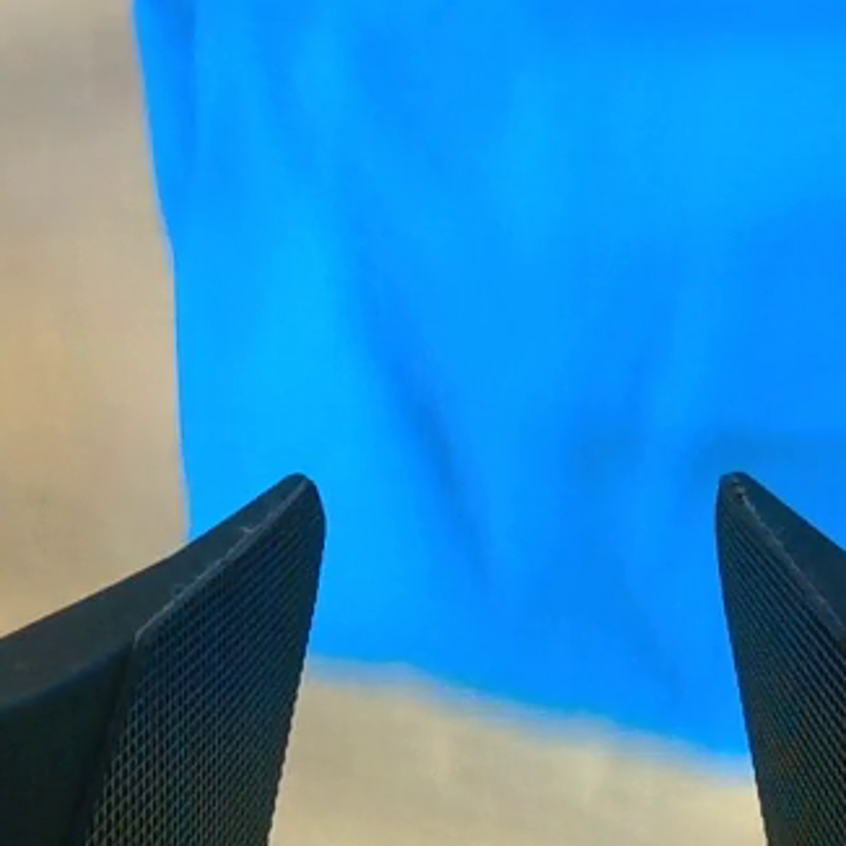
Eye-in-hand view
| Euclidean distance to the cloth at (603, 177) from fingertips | 11.4 centimetres. |
